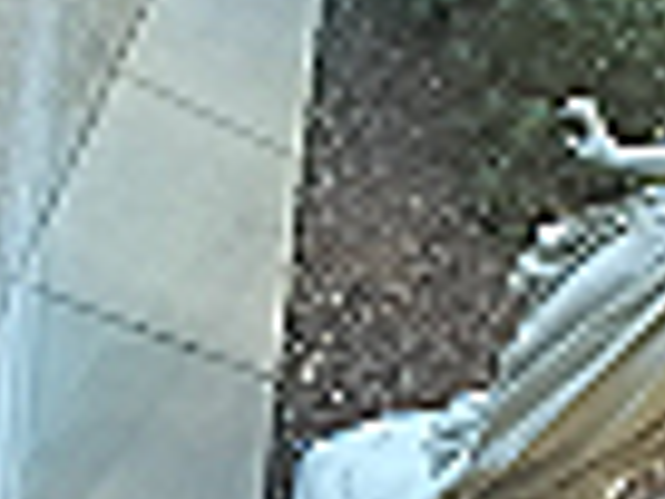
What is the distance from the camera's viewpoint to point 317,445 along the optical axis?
5.049 ft

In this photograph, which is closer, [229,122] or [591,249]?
[591,249]

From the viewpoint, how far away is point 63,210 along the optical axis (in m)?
1.709

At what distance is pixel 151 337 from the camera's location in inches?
63.01

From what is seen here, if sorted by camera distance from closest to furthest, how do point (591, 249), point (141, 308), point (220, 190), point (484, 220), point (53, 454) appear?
point (591, 249) < point (53, 454) < point (141, 308) < point (220, 190) < point (484, 220)

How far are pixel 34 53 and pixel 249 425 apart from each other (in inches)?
37.41

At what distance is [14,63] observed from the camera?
75.60 inches

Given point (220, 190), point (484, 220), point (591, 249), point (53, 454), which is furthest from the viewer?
point (484, 220)

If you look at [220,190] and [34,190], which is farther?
[220,190]

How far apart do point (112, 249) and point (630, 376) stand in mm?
1000

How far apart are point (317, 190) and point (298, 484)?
30.14 inches

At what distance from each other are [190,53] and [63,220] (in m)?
0.698

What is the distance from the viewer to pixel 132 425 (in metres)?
1.469

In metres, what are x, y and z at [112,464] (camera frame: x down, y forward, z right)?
(0.319, 1.409, -0.319)

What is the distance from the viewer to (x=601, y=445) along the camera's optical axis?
113.9cm

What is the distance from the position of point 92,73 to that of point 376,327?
0.834 m

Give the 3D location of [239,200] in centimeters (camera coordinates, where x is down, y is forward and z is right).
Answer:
(-10.7, 194.4, -19.2)

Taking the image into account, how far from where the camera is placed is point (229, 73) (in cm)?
223.9

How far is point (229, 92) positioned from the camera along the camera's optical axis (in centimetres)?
219.0

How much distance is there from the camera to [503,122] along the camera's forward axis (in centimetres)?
239.5

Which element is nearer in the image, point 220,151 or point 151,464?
point 151,464

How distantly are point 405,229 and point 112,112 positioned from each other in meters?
0.698

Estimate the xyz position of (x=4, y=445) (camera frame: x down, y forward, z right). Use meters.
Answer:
(0.274, 1.360, -0.453)
